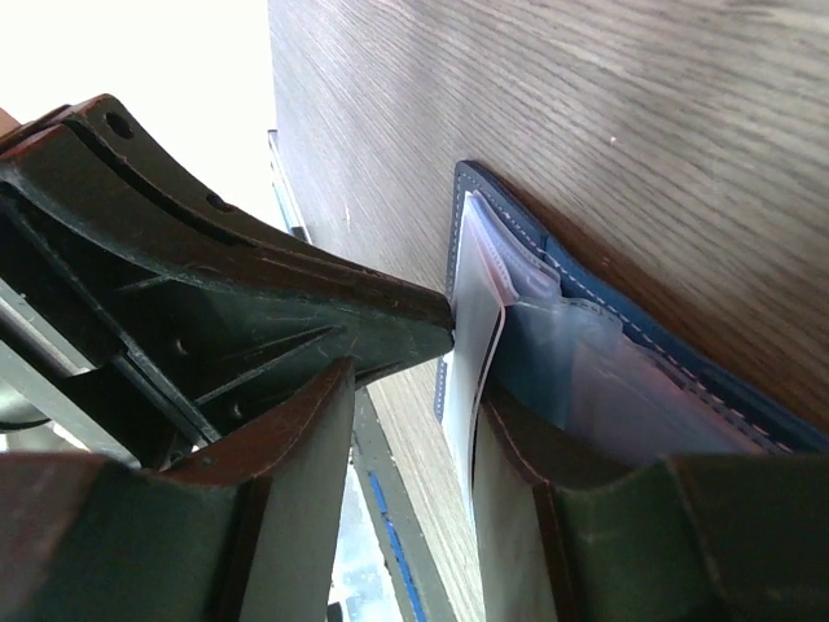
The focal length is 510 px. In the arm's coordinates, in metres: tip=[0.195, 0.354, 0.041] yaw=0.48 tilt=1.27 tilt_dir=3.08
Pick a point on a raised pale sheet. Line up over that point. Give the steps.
Raised pale sheet: pixel (470, 351)
Where the gripper would land: (488, 358)
Gap right in the image ≈ 0.007 m, ignoring height (the point only appears left of the landing spot because of the viewpoint)
Gap up in the image ≈ 0.007 m
Image right, in the arm's axes = (cos(yaw), sin(yaw)) = (cos(0.48), sin(0.48)) = (0.887, 0.462)
Image up, in the arm's axes = (-sin(yaw), cos(yaw)) = (-0.462, 0.887)
Move = gap right · image right + gap up · image up = 0.007 · (0.887, 0.462) + 0.007 · (-0.462, 0.887) = (0.003, 0.009) m
New position = tip + move = (0.195, 0.354) + (0.003, 0.009) = (0.198, 0.363) m
Length of the move = √(0.003² + 0.009²) = 0.009 m
Already lined up (within 0.02 m)? 0.009 < 0.02, so yes
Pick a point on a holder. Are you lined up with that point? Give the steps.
Holder: pixel (648, 324)
Where the gripper would land: (488, 358)
Gap right in the image ≈ 0.062 m
Gap up in the image ≈ 0.035 m
Image right, in the arm's axes = (cos(yaw), sin(yaw)) = (cos(0.48), sin(0.48)) = (0.887, 0.462)
Image up, in the arm's axes = (-sin(yaw), cos(yaw)) = (-0.462, 0.887)
Move = gap right · image right + gap up · image up = 0.062 · (0.887, 0.462) + 0.035 · (-0.462, 0.887) = (0.039, 0.060) m
New position = tip + move = (0.195, 0.354) + (0.039, 0.060) = (0.234, 0.414) m
Length of the move = √(0.039² + 0.060²) = 0.072 m
Lined up (within 0.02 m)? 0.072 ≥ 0.02, so no
